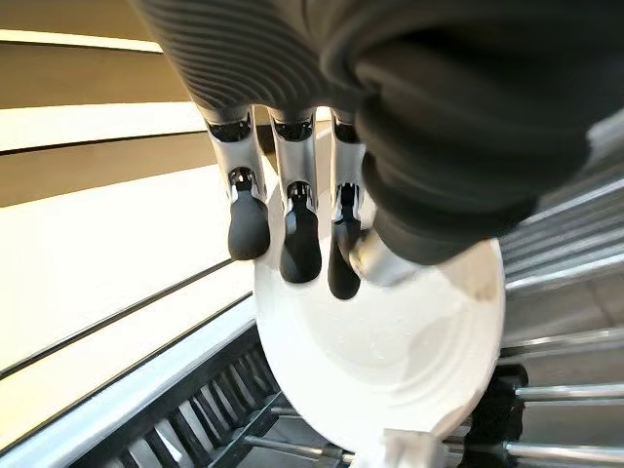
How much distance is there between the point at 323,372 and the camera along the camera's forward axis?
0.870ft

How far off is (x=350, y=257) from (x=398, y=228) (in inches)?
2.07

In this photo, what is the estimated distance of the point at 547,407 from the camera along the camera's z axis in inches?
7.12

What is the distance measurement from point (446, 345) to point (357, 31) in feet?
0.58

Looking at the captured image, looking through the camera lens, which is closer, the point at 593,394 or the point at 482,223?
the point at 482,223

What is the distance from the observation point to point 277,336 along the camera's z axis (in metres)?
0.29

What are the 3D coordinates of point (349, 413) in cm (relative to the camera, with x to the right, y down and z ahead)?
(2.3, 12.3, 23.2)

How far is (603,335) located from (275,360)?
0.24m

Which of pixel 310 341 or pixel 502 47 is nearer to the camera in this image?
pixel 502 47

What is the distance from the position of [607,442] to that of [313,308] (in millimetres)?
211

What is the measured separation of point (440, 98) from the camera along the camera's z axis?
0.159ft

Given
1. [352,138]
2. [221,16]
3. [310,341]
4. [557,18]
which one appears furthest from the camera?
[310,341]

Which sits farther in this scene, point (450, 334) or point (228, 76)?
point (450, 334)

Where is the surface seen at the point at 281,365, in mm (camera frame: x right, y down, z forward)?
(-35, 106, 284)

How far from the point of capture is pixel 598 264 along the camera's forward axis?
22.0 centimetres

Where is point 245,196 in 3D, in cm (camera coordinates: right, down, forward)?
(-3.1, -2.4, 13.0)

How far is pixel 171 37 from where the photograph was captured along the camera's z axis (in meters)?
0.07

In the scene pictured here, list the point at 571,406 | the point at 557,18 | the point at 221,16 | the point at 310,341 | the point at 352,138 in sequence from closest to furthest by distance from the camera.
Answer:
the point at 557,18 → the point at 221,16 → the point at 352,138 → the point at 571,406 → the point at 310,341

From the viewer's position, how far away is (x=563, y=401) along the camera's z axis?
0.581ft

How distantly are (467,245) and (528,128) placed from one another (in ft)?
0.09

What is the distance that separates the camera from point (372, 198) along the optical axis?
70 millimetres

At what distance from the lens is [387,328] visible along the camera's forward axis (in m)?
0.23

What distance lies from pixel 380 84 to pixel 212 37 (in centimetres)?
4.0
